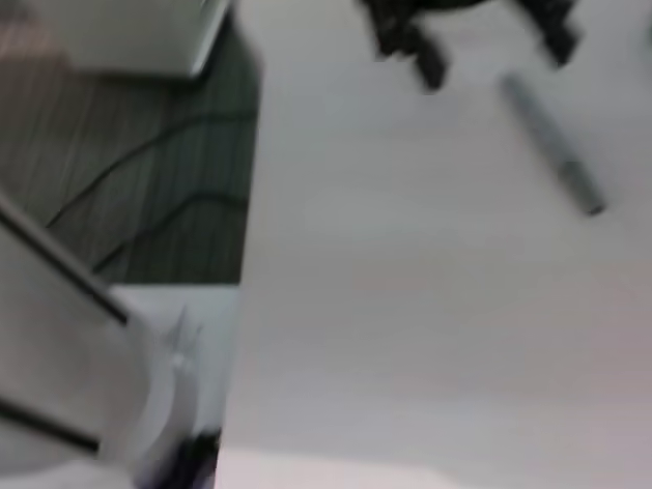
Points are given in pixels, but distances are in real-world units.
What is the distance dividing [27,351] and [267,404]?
325mm

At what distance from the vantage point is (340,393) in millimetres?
333

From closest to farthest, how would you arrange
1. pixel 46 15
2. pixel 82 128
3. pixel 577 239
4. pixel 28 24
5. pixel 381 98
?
1. pixel 577 239
2. pixel 381 98
3. pixel 46 15
4. pixel 82 128
5. pixel 28 24

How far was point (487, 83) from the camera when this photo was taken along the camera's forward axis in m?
0.43

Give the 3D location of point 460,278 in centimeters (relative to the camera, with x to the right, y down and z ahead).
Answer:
(7.7, 1.9, 35.7)

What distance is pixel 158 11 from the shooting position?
118.4 cm

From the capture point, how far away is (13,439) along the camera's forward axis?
0.57m

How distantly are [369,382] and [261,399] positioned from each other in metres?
0.06

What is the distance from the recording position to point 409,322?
348 millimetres

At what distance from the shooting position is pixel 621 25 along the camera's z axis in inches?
17.48

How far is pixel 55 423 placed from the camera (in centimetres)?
61.2

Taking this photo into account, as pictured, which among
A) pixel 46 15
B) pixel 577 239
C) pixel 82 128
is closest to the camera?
pixel 577 239

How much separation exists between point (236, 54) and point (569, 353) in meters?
1.29

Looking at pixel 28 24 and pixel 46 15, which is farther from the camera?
pixel 28 24

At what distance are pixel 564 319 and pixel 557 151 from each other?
107 millimetres

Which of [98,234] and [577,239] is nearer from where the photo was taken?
[577,239]

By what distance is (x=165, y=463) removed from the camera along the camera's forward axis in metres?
0.80

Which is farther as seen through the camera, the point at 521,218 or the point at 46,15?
the point at 46,15

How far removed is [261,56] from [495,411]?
0.30m

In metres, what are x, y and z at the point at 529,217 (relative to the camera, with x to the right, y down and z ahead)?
(0.120, -0.016, 0.372)

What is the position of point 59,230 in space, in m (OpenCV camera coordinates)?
(-0.551, -0.029, 1.316)

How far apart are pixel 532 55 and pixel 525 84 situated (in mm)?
28

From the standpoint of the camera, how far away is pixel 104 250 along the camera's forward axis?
1280mm
